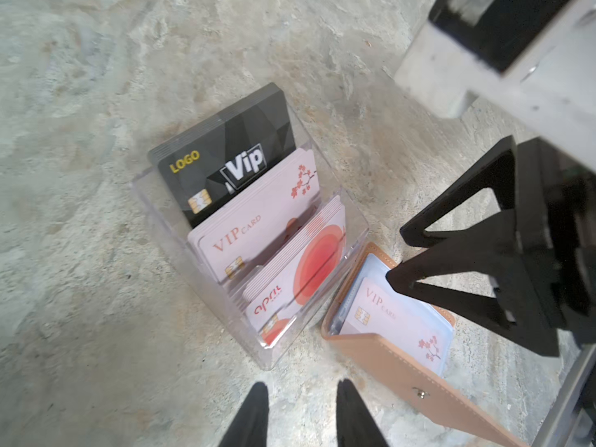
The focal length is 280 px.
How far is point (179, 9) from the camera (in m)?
0.229
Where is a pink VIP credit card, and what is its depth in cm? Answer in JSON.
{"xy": [239, 236], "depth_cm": 14.9}
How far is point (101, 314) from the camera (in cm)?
15.2
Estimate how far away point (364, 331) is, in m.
0.205
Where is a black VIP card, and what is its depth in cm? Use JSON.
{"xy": [223, 152], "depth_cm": 14.5}
